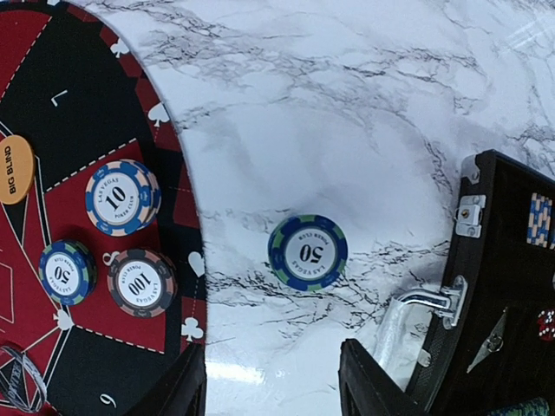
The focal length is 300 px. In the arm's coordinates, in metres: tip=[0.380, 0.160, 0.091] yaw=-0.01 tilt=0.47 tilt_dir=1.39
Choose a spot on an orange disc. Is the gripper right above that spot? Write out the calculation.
Orange disc: at (16, 152)
Spot straight below the gripper: (260, 293)
Offset right in the picture ≈ -0.171 m
Offset up in the picture ≈ 0.092 m
Picture right, in the arm's axes = (cos(yaw), sin(yaw)) = (cos(-0.01), sin(-0.01)) = (1.000, -0.010)
Picture up, in the arm's axes = (-sin(yaw), cos(yaw)) = (0.010, 1.000)
Move = offset right * picture right + offset up * picture up = -0.171 * (1.000, -0.010) + 0.092 * (0.010, 1.000) = (-0.170, 0.094) m
Target = tip + move = (0.380, 0.160) + (-0.170, 0.094) = (0.210, 0.254) m
Length of the move = sqrt((-0.170)^2 + 0.094^2) = 0.194 m
Lined up (within 0.02 m)? 0.194 >= 0.02, so no
